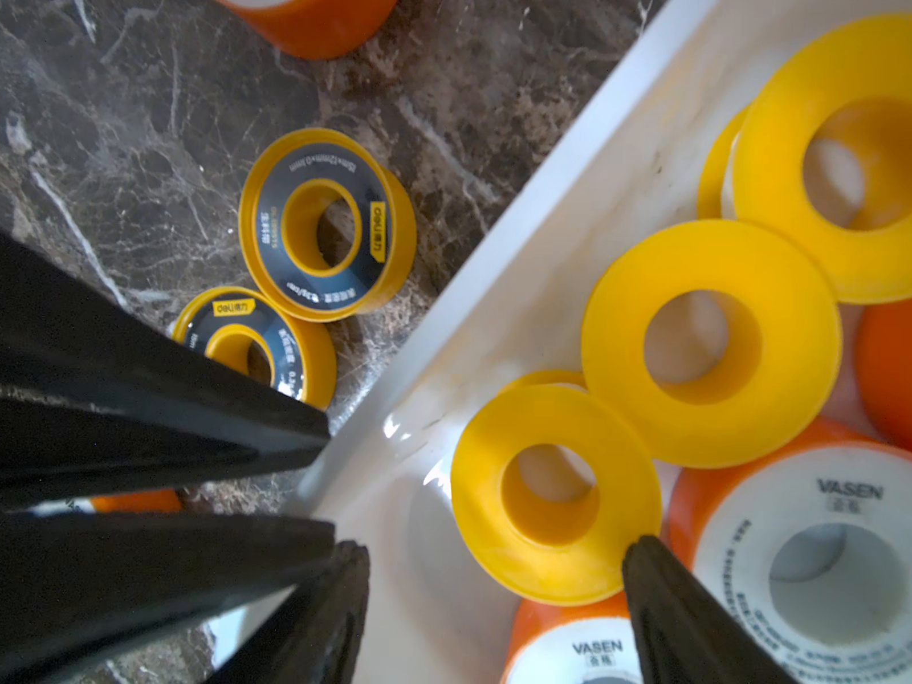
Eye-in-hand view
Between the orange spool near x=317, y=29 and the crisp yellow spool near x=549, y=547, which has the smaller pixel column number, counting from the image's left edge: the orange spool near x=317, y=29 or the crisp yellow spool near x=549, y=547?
The orange spool.
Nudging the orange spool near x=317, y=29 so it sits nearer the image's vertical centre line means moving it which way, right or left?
Right.
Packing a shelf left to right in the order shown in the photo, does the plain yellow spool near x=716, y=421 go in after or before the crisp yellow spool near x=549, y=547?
After.
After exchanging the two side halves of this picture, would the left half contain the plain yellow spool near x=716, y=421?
Yes.
